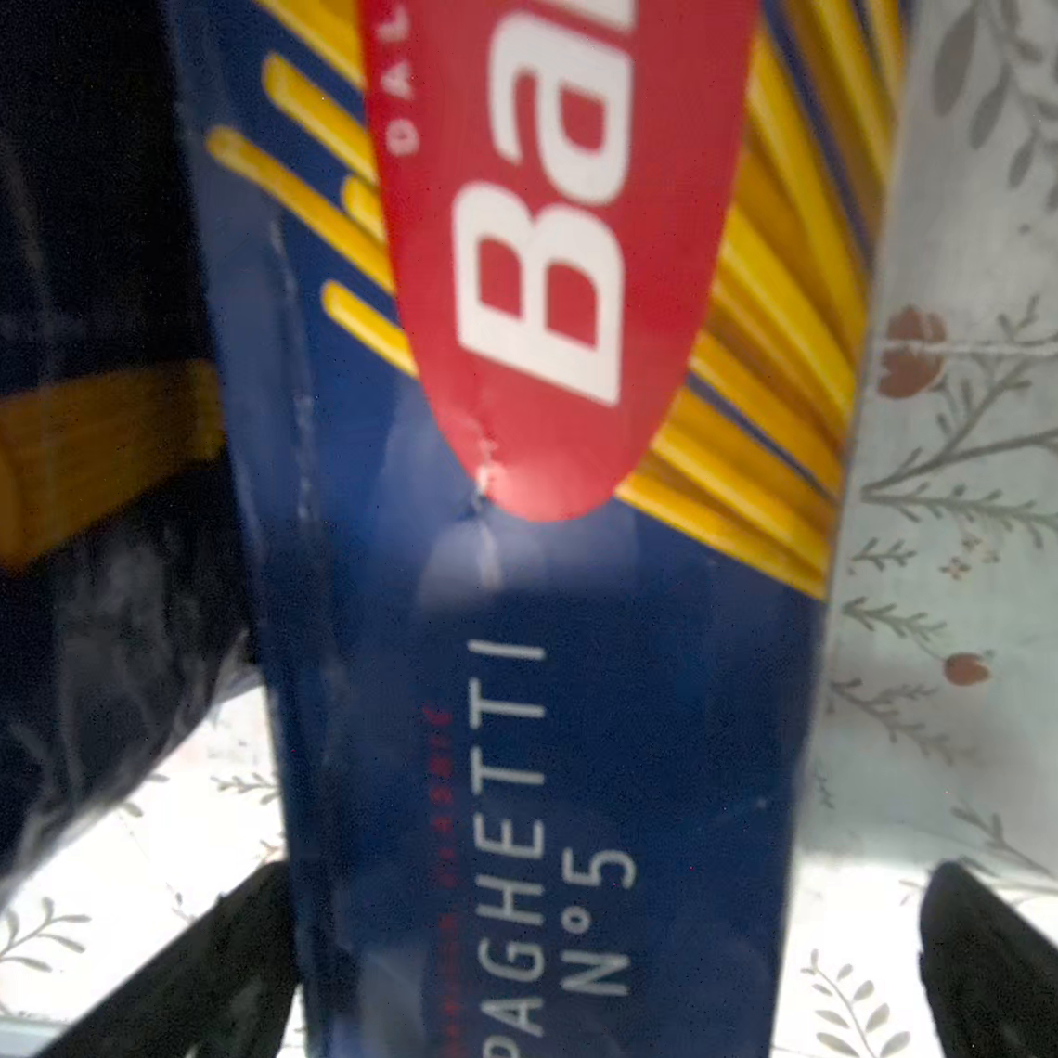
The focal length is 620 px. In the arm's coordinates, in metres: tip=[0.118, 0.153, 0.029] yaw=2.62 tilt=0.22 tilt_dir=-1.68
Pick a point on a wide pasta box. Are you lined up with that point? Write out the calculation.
Wide pasta box: at (544, 214)
Spot straight below the gripper: (607, 899)
Error right in the picture ≈ -0.004 m
Error up in the picture ≈ 0.085 m
Picture right, in the arm's axes = (cos(yaw), sin(yaw)) = (cos(2.62), sin(2.62)) = (-0.867, 0.498)
Picture up, in the arm's axes = (-sin(yaw), cos(yaw)) = (-0.498, -0.867)
Move = error right × picture right + error up × picture up = -0.004 × (-0.867, 0.498) + 0.085 × (-0.498, -0.867) = (-0.039, -0.076) m
Goal = tip + move = (0.118, 0.153) + (-0.039, -0.076) = (0.079, 0.077) m
Distance to move = √((-0.039)² + (-0.076)²) = 0.085 m
Lined up (within 0.02 m)? 0.085 ≥ 0.02, so no
